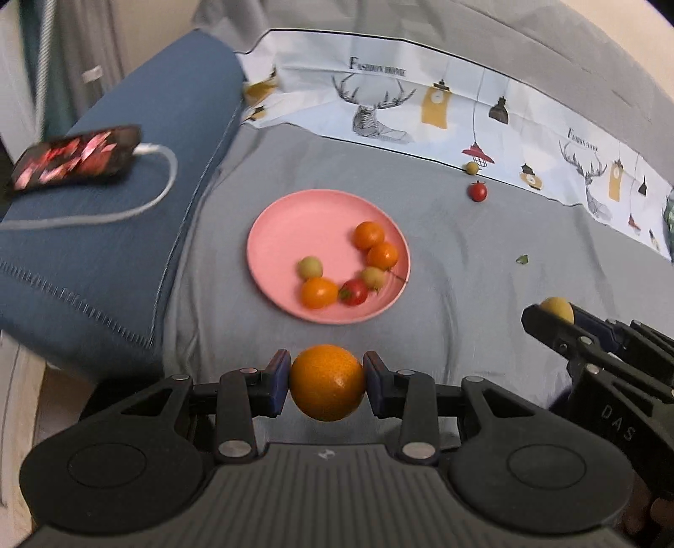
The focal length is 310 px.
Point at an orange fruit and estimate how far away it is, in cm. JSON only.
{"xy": [327, 382], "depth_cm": 11.8}
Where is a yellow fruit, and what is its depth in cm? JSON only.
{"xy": [471, 167], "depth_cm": 53.2}
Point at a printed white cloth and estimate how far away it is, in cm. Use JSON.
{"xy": [379, 96], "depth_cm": 58.7}
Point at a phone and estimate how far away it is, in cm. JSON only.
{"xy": [75, 158], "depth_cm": 21.2}
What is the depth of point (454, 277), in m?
0.411
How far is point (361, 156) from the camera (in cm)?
52.2
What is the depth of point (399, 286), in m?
0.368
